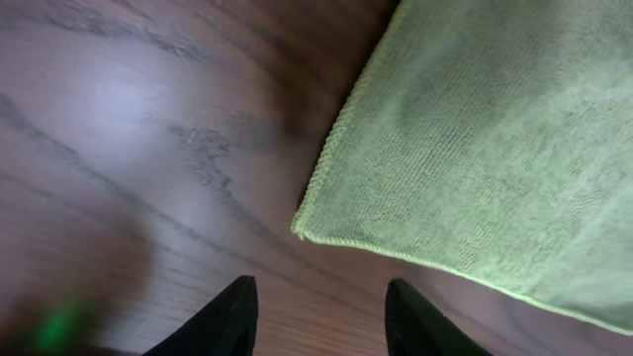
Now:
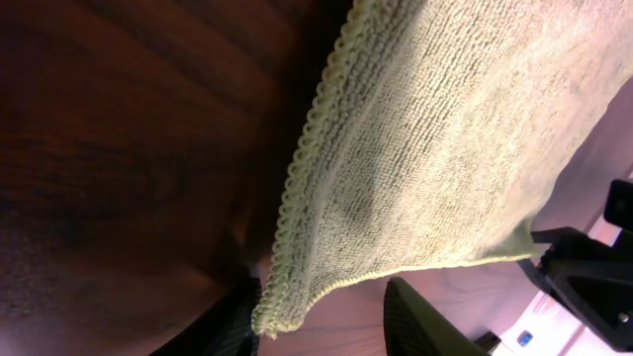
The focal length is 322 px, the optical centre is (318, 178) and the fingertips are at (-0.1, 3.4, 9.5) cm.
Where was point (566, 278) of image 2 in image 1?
out of view
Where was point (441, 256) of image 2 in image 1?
[488, 272]
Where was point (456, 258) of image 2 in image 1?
[511, 284]
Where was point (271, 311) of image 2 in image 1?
[302, 219]
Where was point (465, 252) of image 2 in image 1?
[522, 282]
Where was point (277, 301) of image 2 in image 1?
[306, 213]
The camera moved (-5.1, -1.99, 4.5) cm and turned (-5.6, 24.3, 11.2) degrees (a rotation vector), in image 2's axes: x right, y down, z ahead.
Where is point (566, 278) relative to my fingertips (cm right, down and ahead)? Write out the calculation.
In image 1: out of view, so can't triangulate
Depth ≈ 24.3 cm
Right of the camera ≈ 19.0 cm
Down from the camera ≈ 7.6 cm
Offset = (right, down, depth) - fingertips = (19.0, 7.6, 24.3) - (-0.1, 3.4, 9.5) = (19.1, 4.2, 14.8) cm
Between the fingers? no
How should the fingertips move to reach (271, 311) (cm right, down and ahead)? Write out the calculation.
In image 1: (302, 219)
Lens distortion: small
Without the rotation = (302, 219) rotated by (5.6, -24.3, -11.2) degrees = (161, 207)
Shift in x = 161 - 271 = -110 px
Pixels from centre = 161 - 318 = -157 px
Depth = (focal length · move right - pixels from centre · move ahead) / shift = (322 · (-5.1) - (-157) · 4.5) / (-110) = (-1642.2 - (-706.5)) / (-110) = -935.7 / (-110) = 8.5 cm
Right of the camera = (x - centre x) · depth / focal length = (271 - 318) · 8.5 / 322 = -1.2 cm
Down from the camera = (y - centre y) · depth / focal length = (311 - 178) · 8.5 / 322 = 3.5 cm
Offset = (right, down, depth) - fingertips = (-1.2, 3.5, 8.5) - (-0.1, 3.4, 9.5) = (-1.1, 0.1, -1.0) cm
Between the fingers? yes
